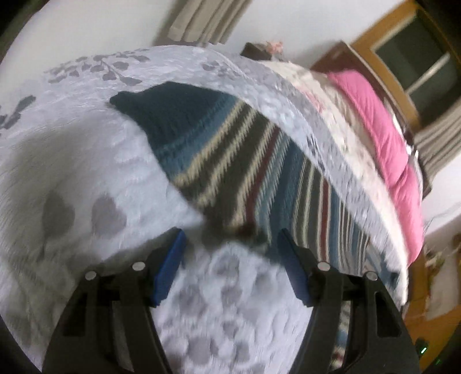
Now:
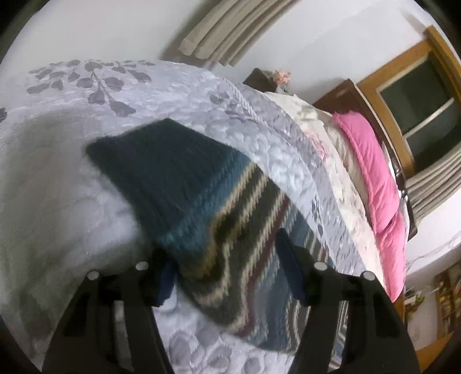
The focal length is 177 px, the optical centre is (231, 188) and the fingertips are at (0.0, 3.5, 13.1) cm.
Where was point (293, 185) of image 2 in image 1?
[284, 121]
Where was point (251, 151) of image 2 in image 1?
[240, 95]
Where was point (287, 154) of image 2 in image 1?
[276, 99]
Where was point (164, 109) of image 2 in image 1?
[165, 78]
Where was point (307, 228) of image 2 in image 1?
[303, 155]
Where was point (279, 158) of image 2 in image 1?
[268, 100]
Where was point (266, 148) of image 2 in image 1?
[255, 94]
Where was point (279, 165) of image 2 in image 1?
[268, 105]
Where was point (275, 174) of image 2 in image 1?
[265, 111]
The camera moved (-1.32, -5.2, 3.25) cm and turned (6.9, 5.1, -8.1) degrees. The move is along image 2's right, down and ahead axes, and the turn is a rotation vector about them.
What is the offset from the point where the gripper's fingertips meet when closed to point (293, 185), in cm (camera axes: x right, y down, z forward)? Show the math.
Match in image 1: (284, 121)
Lens distortion: too large to triangulate
Depth ≈ 21.5 cm
Right of the camera ≈ 7.9 cm
Down from the camera ≈ -0.4 cm
From the fingertips = (right, down, depth) - fingertips = (7.9, -0.4, 21.5) - (0.0, 3.5, 13.1) = (7.9, -3.9, 8.4) cm
Would the fingertips close on that exact spot? no
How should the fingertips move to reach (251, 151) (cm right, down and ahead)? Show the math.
Match in image 1: (240, 95)
Lens distortion: too large to triangulate
Depth ≈ 19.0 cm
Right of the camera = (x - centre x) × depth / focal length = (251 - 231) × 19.0 / 177 = 2.1 cm
Down from the camera = (y - centre y) × depth / focal length = (151 - 188) × 19.0 / 177 = -4.0 cm
From the fingertips = (right, down, depth) - fingertips = (2.1, -4.0, 19.0) - (0.0, 3.5, 13.1) = (2.1, -7.5, 5.9) cm
Would the fingertips close on that exact spot? no
